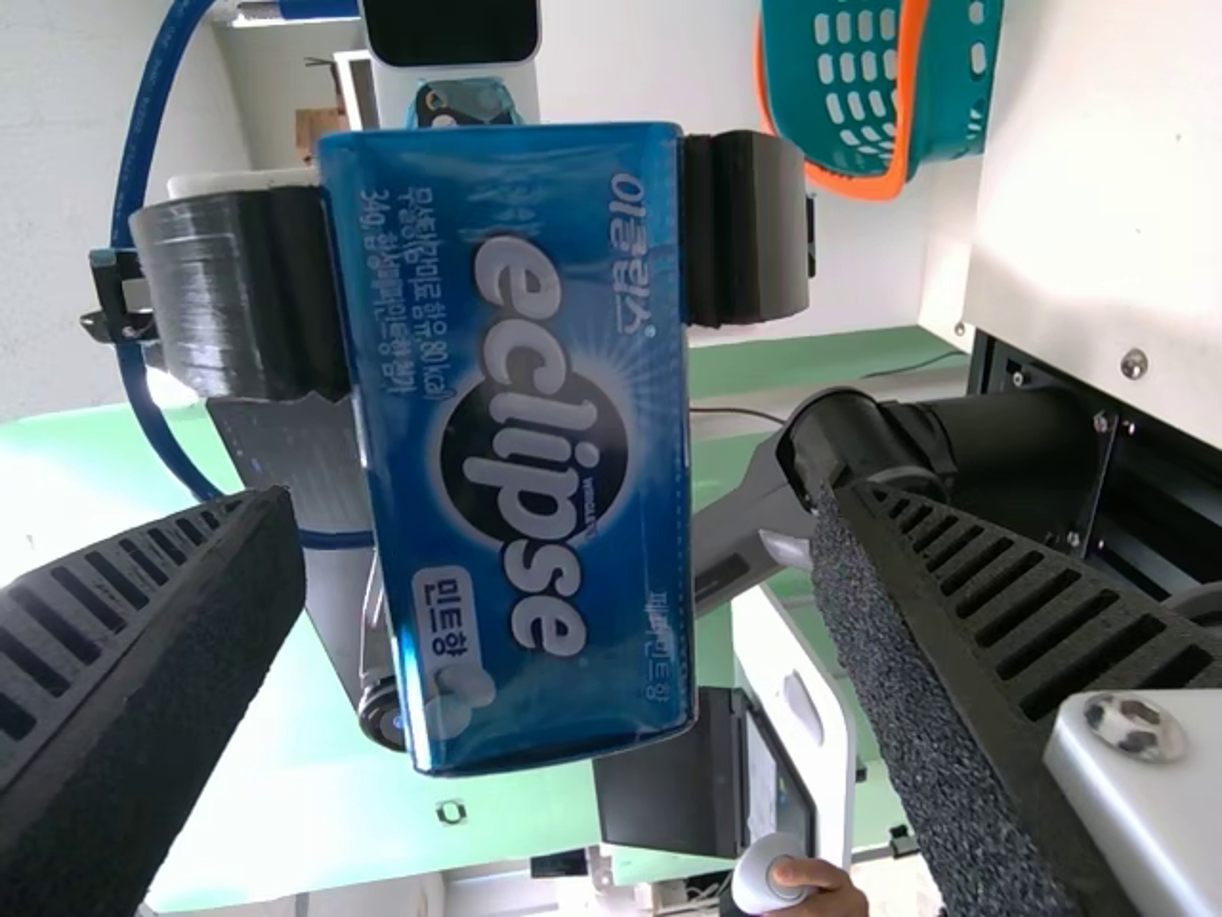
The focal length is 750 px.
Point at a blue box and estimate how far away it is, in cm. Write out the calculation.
Pixel: (514, 669)
Edges: (499, 128), (516, 768)
Apparent size = sqrt((516 - 499)^2 + (768 - 128)^2) = 640 px
Real size: about 7.6 cm
Distance = focal length * real size / apparent size = 750 * 7.6 / 640 = 8.9 cm
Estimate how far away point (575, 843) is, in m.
1.702
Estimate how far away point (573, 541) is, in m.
0.090
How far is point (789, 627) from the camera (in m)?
0.973
